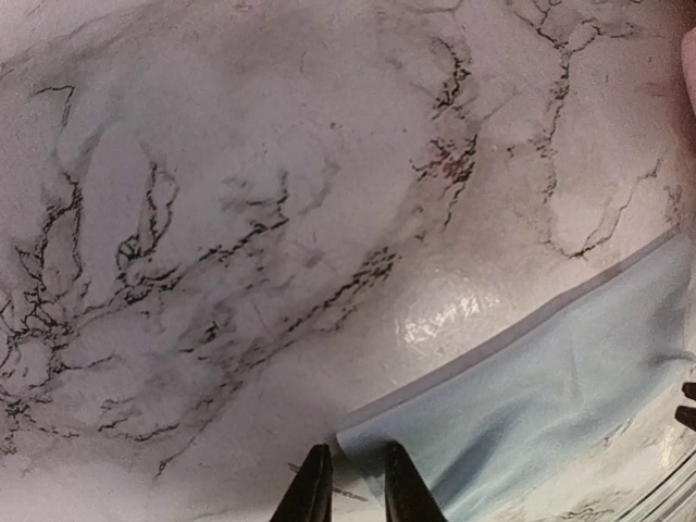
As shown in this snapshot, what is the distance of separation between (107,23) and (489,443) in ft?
0.534

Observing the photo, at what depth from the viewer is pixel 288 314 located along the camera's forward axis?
0.087 metres

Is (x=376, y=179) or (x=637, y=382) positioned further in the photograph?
(x=637, y=382)

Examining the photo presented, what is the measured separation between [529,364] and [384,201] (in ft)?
0.209

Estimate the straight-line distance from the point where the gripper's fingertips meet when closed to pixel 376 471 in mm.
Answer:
11

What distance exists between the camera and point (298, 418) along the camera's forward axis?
92 mm

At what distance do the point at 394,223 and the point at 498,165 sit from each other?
0.031 m

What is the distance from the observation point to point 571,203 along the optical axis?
0.090 metres

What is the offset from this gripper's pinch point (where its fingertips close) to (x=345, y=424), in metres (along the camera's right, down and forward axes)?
(-0.004, -0.010, 0.001)

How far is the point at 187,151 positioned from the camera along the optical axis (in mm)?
77

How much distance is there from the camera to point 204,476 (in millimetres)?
93

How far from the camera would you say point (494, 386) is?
0.097 metres

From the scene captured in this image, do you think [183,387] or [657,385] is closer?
[183,387]

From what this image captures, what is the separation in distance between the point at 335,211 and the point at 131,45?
69mm

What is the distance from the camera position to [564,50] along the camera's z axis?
8.2cm

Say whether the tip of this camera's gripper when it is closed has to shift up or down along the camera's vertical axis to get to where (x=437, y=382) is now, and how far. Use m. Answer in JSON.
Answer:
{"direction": "up", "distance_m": 0.022}

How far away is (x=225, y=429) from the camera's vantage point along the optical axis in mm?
91

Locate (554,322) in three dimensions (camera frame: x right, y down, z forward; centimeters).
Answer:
(5.8, 1.6, 9.6)

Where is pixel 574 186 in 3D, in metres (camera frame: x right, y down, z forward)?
(0.062, -0.023, 0.089)

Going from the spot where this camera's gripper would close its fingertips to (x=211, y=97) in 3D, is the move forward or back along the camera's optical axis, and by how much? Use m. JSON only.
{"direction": "back", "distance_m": 0.018}

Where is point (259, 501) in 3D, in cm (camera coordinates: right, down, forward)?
(-3.0, 7.3, 9.7)

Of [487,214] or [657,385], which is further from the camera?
[657,385]

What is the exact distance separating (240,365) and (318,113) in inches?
2.52

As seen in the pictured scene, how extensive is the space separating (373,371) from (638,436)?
0.423 ft

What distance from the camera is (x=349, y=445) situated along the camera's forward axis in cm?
9.5
